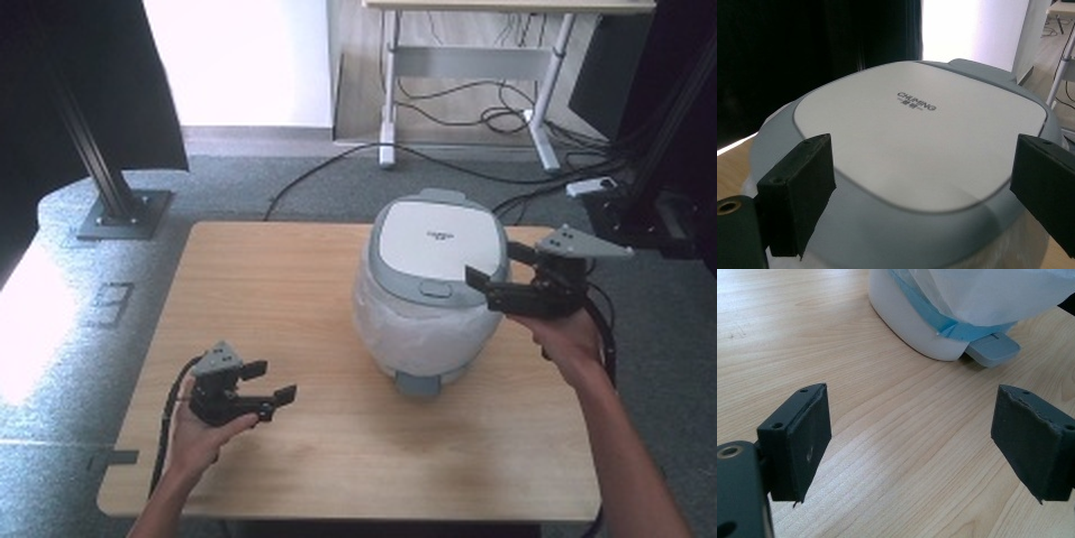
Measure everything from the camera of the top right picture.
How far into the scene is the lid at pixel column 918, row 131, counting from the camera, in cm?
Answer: 15.8cm
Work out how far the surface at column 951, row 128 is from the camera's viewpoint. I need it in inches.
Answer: 6.3in
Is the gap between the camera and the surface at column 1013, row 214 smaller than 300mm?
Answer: Yes
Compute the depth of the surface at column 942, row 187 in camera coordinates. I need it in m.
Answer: 0.122m
